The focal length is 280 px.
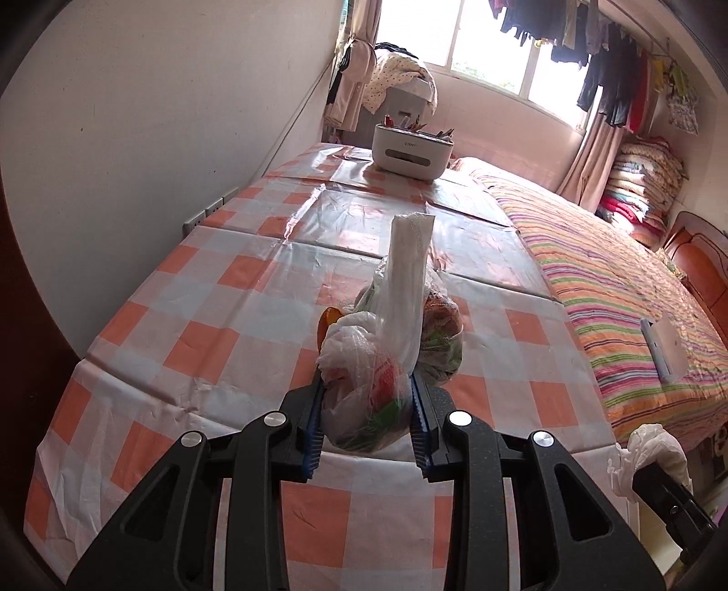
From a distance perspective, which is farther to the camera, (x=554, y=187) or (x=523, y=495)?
(x=554, y=187)

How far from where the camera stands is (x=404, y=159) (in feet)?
2.06

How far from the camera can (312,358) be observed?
0.23 meters

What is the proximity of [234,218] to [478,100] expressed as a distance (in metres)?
2.55

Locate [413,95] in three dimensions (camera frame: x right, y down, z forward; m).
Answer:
(0.332, -1.411, 1.549)

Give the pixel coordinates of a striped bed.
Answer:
(614, 295)

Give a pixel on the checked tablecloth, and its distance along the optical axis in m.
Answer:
[219, 318], 0.236 m

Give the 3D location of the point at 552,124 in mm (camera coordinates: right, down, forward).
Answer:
(1793, -1673, 1842)

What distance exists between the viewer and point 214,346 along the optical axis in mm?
213

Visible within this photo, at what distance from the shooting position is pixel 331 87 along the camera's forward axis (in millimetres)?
1222

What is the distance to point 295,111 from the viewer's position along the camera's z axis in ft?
3.05

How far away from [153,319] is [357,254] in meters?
0.25

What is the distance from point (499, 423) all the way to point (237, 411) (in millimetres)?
210

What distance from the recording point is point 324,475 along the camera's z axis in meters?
0.16

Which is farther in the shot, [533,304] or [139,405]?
[533,304]

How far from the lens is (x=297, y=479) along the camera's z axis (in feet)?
0.20

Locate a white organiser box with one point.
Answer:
(411, 150)

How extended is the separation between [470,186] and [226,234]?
0.69 metres

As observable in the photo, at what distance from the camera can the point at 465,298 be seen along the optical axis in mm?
326

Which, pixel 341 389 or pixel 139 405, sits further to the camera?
pixel 139 405
